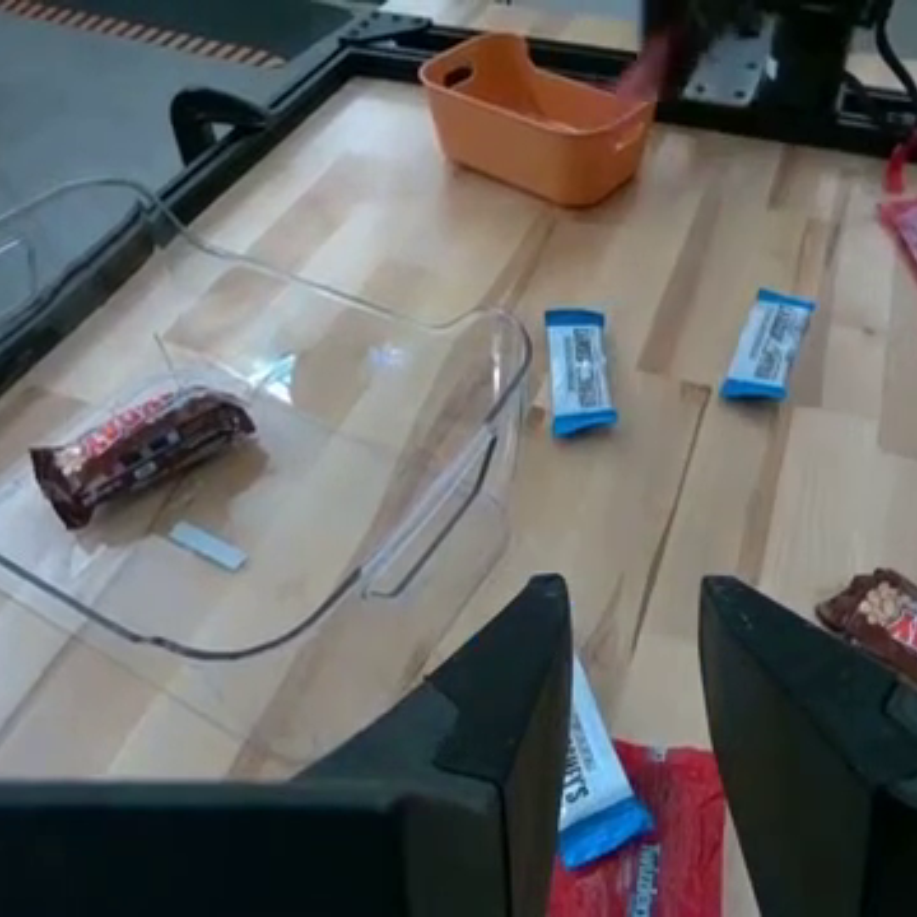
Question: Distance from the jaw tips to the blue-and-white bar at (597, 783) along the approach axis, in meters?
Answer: about 0.135 metres

